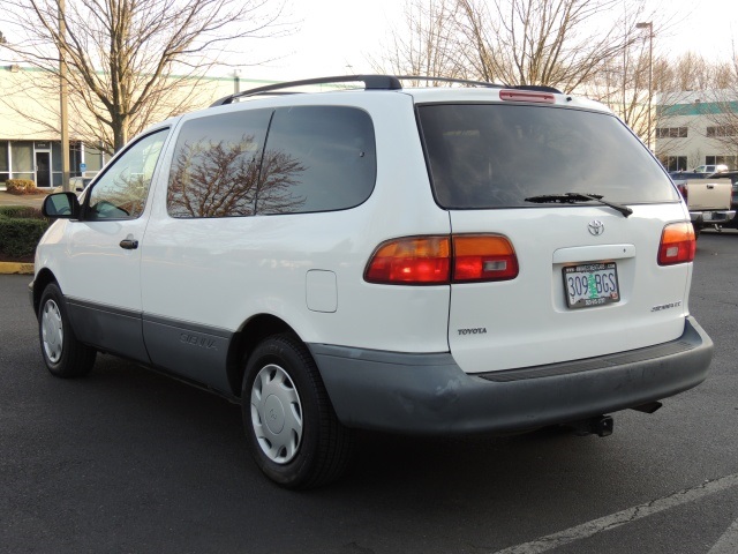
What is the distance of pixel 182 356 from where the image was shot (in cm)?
464

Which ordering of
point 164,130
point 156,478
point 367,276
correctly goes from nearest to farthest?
point 367,276
point 156,478
point 164,130

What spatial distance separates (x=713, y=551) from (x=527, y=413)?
2.99 ft

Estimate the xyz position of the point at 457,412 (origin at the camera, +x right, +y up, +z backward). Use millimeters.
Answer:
(352, -540, -3328)

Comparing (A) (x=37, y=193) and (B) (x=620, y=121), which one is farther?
(A) (x=37, y=193)

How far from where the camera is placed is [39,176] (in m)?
46.7

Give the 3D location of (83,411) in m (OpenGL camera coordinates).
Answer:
(-1.83, -0.86, -5.35)

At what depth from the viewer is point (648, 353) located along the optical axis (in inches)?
154

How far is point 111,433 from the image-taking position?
4.90 metres

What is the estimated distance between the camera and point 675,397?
5656 millimetres

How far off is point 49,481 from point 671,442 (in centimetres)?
335

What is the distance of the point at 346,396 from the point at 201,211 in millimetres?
1527

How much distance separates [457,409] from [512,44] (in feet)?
47.7

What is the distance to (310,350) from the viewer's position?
12.2 ft

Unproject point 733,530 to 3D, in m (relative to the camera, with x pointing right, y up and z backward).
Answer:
(1.55, -1.08, -3.54)

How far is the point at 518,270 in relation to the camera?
3.48 m

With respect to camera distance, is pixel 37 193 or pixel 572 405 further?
pixel 37 193

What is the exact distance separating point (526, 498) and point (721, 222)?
55.3ft

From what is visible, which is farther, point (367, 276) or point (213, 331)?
point (213, 331)

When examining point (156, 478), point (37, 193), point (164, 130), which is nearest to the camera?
point (156, 478)

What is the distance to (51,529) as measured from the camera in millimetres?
3561

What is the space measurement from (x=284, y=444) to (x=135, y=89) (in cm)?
1141

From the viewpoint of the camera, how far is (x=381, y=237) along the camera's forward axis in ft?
11.3
